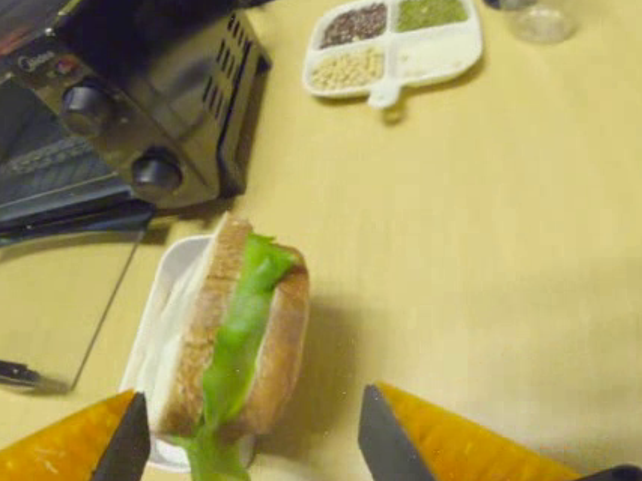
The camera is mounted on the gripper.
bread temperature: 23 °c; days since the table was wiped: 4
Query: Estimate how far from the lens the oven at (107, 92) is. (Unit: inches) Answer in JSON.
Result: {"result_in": 9.7}
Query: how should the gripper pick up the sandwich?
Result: gently, squeezing lightly from the sides
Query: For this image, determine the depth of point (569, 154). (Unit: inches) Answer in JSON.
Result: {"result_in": 10.9}
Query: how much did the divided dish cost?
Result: i can't tell its price from a photo.
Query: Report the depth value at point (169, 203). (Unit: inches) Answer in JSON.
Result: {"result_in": 13.7}
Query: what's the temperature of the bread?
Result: 23 °c
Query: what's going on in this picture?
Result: a gripper with orange-tipped jaws is over a table with some food, a dark appliance with knobs and a white divided dish on it.
